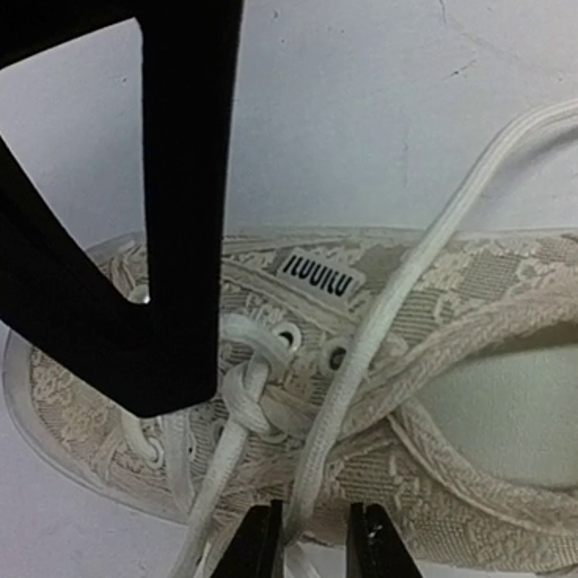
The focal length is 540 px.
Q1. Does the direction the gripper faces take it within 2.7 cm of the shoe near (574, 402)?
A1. no

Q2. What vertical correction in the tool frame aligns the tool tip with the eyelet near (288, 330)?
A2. up 2.2 cm

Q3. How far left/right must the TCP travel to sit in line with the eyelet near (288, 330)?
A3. left 0.8 cm

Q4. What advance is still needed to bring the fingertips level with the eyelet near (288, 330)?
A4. about 3.4 cm

